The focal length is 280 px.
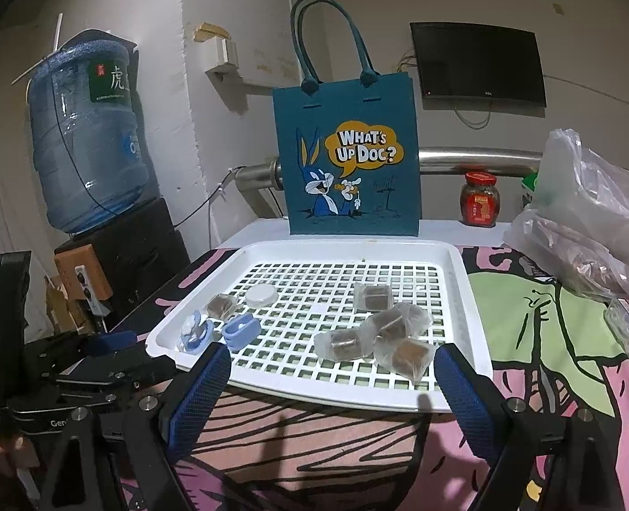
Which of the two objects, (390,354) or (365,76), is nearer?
(390,354)

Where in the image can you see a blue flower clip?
(194, 332)

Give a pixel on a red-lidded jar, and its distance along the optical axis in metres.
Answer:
(480, 199), 0.443 metres

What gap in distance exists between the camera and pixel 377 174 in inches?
18.55

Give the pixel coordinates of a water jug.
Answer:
(86, 138)

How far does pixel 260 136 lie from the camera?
2.455 ft

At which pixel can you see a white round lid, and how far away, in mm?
(262,294), 317 mm

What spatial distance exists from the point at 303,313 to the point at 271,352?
64 millimetres

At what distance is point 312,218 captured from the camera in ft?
1.779

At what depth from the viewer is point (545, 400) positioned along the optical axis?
5.38 inches

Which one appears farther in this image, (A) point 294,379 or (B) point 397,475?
(A) point 294,379

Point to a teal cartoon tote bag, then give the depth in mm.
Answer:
[349, 165], 486 mm

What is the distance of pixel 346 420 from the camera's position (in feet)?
0.586

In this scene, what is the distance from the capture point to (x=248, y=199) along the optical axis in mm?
712

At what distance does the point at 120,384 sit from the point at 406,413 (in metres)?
0.199

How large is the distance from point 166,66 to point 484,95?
1470mm

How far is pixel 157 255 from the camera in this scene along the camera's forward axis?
532mm

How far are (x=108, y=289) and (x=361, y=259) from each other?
1.463 feet

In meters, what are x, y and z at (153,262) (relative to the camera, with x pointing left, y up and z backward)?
(0.342, -0.011, -0.517)

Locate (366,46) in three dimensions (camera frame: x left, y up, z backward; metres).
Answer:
(-0.283, 1.235, -1.261)

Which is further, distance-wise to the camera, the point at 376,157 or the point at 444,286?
the point at 376,157

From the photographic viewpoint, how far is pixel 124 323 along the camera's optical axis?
0.336m

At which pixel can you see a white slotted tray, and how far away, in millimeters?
(460,282), 255 millimeters
